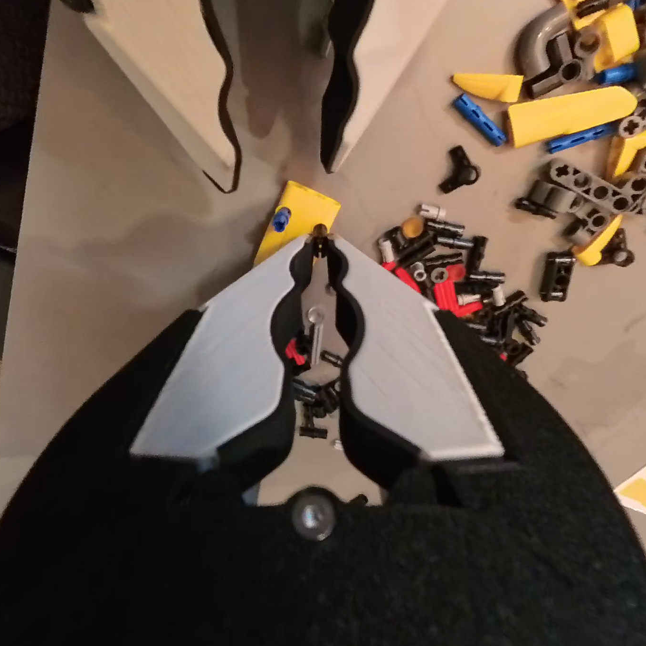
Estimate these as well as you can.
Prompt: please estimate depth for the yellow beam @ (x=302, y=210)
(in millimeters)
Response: The camera is 150 mm from the yellow beam @ (x=302, y=210).

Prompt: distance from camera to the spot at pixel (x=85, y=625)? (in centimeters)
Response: It's roughly 4.7 cm from the lens.

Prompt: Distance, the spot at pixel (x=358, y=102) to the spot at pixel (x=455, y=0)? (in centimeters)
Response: Somewhere around 6.2 cm.

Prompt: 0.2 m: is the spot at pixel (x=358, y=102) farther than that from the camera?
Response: No.

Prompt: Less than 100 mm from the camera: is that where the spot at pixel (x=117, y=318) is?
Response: No.

